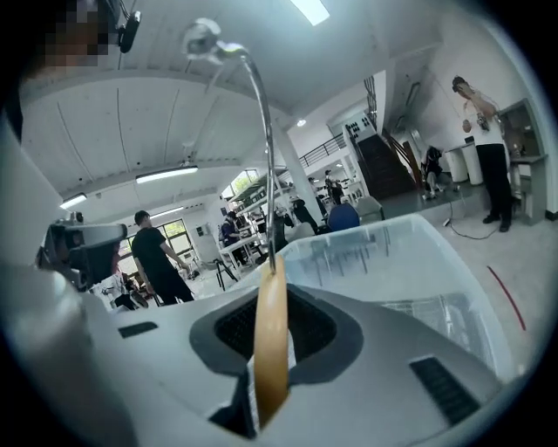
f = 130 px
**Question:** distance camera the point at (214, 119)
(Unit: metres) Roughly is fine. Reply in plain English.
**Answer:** From the lens, the point at (214, 119) is about 1.7 meters away.

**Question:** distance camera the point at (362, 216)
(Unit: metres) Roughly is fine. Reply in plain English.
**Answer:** From the lens, the point at (362, 216) is about 1.7 meters away.

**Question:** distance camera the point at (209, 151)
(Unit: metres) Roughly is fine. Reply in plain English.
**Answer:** From the lens, the point at (209, 151) is about 2.5 meters away.

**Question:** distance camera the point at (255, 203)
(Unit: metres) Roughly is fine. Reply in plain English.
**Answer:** From the lens, the point at (255, 203) is about 2.9 meters away.

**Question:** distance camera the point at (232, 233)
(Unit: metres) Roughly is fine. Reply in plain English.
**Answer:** From the lens, the point at (232, 233) is about 3.2 meters away.

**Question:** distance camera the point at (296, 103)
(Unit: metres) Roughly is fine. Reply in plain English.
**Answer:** From the lens, the point at (296, 103) is about 2.0 meters away.

